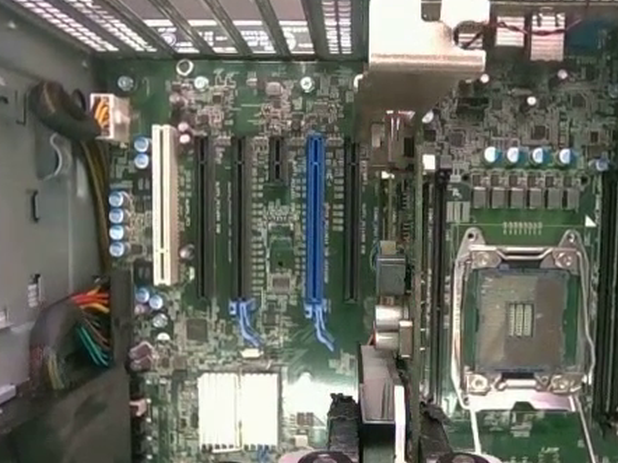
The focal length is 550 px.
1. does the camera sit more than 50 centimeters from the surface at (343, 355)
no
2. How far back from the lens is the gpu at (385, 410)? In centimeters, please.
13.1 centimeters.
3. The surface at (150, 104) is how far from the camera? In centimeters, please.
That's 31.4 centimeters.
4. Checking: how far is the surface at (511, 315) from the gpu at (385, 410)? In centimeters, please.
My estimate is 19.3 centimeters.
